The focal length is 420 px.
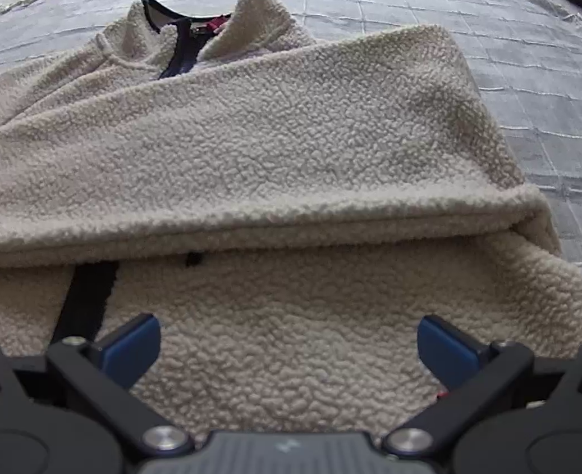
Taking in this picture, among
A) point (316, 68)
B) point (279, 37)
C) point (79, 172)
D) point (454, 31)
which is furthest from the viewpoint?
point (454, 31)

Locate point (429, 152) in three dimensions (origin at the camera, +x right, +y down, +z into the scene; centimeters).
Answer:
(8.6, -5.2, 24.3)

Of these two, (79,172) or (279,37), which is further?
(279,37)

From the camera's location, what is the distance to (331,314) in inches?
7.42

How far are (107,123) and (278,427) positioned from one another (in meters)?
0.234

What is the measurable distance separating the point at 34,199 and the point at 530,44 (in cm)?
55.3

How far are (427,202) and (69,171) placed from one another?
0.220m

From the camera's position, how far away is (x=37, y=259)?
20.2 centimetres

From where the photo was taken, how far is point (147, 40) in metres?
0.368

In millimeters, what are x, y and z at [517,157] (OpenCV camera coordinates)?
(176, -60, 284)

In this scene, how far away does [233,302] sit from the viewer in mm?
192

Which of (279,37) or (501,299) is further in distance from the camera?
(279,37)

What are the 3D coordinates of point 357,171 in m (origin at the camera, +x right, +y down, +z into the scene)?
(0.038, -0.038, 0.234)

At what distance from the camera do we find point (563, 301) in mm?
169

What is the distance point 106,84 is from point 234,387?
295 mm

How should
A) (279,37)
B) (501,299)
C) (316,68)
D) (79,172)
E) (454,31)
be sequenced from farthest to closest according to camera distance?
(454,31), (279,37), (316,68), (79,172), (501,299)

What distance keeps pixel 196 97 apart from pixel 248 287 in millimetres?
159

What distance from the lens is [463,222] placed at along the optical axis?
199 mm

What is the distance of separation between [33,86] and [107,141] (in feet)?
0.561

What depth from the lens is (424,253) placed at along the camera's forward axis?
20.7 cm

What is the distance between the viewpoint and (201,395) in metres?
0.164

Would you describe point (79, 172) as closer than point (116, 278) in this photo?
No

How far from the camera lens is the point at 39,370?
7.5 centimetres
